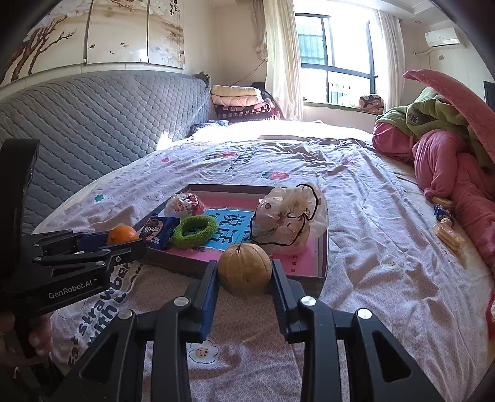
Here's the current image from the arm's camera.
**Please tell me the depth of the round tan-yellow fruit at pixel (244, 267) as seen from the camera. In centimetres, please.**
10.1 cm, roughly.

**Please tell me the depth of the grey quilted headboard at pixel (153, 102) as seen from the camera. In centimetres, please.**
94.0 cm, roughly.

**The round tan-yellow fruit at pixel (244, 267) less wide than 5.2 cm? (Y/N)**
Y

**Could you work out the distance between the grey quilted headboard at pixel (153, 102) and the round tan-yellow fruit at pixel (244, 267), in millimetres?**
About 1265 mm apart.

